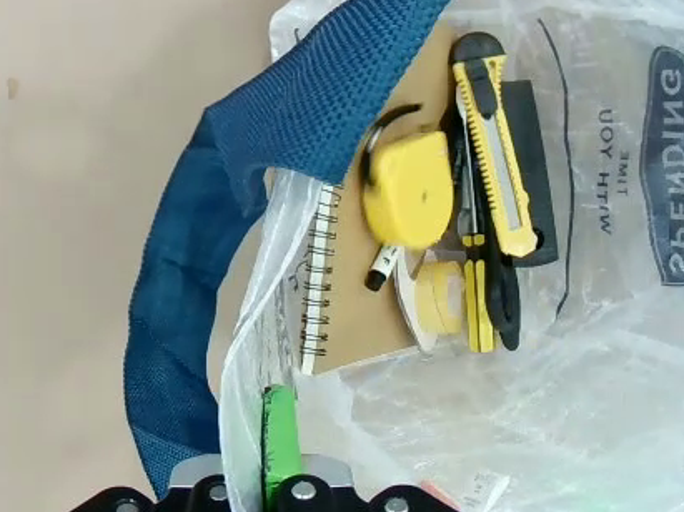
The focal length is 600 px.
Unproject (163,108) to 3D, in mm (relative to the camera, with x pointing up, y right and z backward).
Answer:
(88, -104, -339)

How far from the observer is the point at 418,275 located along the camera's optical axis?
39.2cm

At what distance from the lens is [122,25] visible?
32.2 centimetres

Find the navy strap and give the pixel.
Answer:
(242, 167)

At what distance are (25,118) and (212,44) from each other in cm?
12.1

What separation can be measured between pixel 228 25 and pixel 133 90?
7.0cm

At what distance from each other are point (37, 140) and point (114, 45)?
0.238 ft

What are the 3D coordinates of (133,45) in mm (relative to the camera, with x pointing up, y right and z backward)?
(125, -121, -327)

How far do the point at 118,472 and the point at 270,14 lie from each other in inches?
12.39

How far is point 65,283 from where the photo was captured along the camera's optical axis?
33.6 centimetres

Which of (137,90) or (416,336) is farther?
(416,336)

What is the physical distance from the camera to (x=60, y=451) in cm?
35.1

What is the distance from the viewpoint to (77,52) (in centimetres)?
31.6

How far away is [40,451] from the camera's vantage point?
34.6 cm

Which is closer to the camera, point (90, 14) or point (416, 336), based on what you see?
point (90, 14)

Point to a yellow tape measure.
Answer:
(408, 187)

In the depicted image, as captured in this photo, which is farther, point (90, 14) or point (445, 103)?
point (445, 103)

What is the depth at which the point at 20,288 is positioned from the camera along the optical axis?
1.072 feet

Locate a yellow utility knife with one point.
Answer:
[495,152]

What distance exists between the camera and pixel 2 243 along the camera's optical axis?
0.319 m

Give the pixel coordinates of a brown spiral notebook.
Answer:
(355, 306)
